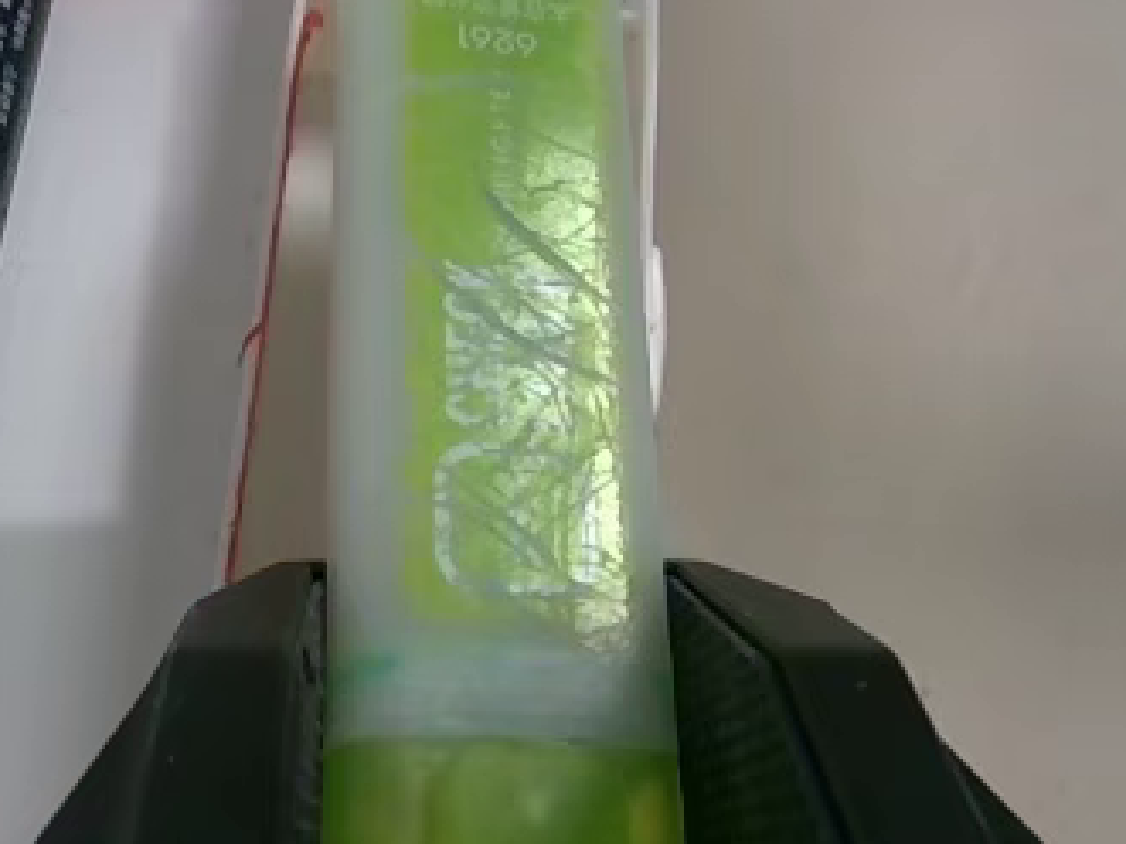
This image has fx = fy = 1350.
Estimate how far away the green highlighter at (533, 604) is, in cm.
9.4
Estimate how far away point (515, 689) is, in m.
0.091
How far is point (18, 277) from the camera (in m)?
0.134
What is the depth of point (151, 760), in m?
0.072
